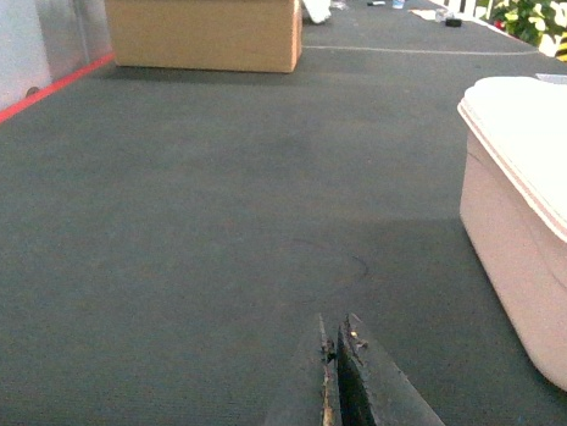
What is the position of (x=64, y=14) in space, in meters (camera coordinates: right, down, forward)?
(-0.524, -0.475, 1.194)

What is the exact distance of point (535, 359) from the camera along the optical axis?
0.362 metres

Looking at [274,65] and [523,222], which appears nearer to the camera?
[523,222]

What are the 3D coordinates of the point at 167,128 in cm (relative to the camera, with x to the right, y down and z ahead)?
(-20.1, -14.6, 86.5)

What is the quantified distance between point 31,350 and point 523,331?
391 mm

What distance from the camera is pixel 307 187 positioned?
66.3cm

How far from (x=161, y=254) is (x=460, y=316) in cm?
30.1

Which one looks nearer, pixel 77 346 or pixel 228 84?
pixel 77 346

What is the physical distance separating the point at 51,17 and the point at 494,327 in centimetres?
114.7

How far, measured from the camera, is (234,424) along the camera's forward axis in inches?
13.53

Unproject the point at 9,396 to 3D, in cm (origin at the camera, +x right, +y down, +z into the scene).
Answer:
(-20.4, 13.7, 36.6)

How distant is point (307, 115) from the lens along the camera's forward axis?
3.069ft

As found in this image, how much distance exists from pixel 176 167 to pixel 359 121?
366 mm

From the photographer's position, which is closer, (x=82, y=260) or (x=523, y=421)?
(x=523, y=421)

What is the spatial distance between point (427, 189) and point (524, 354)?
12.10 inches

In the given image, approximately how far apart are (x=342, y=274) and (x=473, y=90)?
0.715 feet

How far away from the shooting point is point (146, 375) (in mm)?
377

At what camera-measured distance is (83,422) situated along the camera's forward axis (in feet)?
1.160

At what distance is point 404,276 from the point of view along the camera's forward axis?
1.587 ft

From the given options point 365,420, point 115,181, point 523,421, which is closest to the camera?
point 365,420

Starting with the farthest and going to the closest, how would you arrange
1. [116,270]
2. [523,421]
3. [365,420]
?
1. [116,270]
2. [523,421]
3. [365,420]

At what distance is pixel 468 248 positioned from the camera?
0.527 metres

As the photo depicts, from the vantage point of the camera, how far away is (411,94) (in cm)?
108.0
